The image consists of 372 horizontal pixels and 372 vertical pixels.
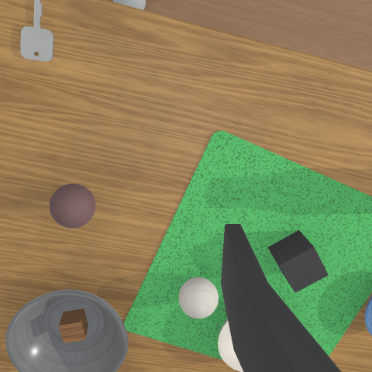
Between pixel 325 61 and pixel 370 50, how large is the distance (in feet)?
3.347

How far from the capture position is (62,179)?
37.1cm

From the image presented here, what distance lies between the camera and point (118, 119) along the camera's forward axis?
1.173 ft

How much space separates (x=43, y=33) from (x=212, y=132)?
177 millimetres

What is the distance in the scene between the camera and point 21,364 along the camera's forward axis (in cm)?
39.1

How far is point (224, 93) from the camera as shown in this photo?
1.182 ft

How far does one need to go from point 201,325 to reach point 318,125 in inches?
10.30

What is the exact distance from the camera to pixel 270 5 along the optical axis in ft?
3.743

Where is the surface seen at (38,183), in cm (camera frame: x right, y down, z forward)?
(-14.7, -0.3, 36.9)

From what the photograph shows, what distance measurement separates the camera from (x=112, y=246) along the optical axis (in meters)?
0.399

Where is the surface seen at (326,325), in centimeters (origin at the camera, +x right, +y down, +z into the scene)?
(17.2, 17.0, 45.9)

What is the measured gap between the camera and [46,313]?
41.0cm

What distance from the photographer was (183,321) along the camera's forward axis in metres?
0.437

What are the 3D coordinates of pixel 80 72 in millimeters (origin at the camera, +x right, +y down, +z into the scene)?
(-97, -104, 341)

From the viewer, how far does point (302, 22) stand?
1166 mm
